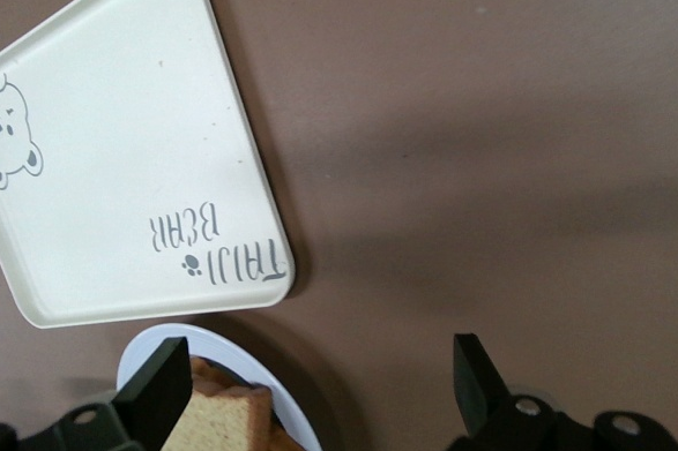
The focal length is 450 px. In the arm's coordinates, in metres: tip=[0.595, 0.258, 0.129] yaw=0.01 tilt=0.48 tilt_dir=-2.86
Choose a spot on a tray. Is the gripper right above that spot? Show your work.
Tray: at (127, 207)
Spot straight below the gripper: (425, 231)
Offset right in the image: about -0.265 m
Offset up in the image: about -0.016 m, ignoring height (the point only appears above the landing spot because of the viewpoint)
Image right, in the arm's axes = (cos(yaw), sin(yaw)) = (cos(0.01), sin(0.01)) = (1.000, 0.010)
Image up, in the arm's axes = (-sin(yaw), cos(yaw)) = (-0.010, 1.000)
Move = offset right * image right + offset up * image up = -0.265 * (1.000, 0.010) + (-0.016) * (-0.010, 1.000) = (-0.265, -0.019) m
New position = tip + move = (0.595, 0.258) + (-0.265, -0.019) = (0.330, 0.239) m
Length of the move = sqrt((-0.265)^2 + (-0.019)^2) = 0.266 m
Lined up (within 0.02 m)? 0.266 >= 0.02, so no
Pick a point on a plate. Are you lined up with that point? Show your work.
Plate: at (209, 345)
Spot straight below the gripper: (425, 231)
Offset right in the image: about -0.157 m
Offset up in the image: about -0.105 m
Image right, in the arm's axes = (cos(yaw), sin(yaw)) = (cos(0.01), sin(0.01)) = (1.000, 0.010)
Image up, in the arm's axes = (-sin(yaw), cos(yaw)) = (-0.010, 1.000)
Move = offset right * image right + offset up * image up = -0.157 * (1.000, 0.010) + (-0.105) * (-0.010, 1.000) = (-0.156, -0.107) m
New position = tip + move = (0.595, 0.258) + (-0.156, -0.107) = (0.439, 0.151) m
Length of the move = sqrt((-0.156)^2 + (-0.107)^2) = 0.189 m
Lined up (within 0.02 m)? 0.189 >= 0.02, so no
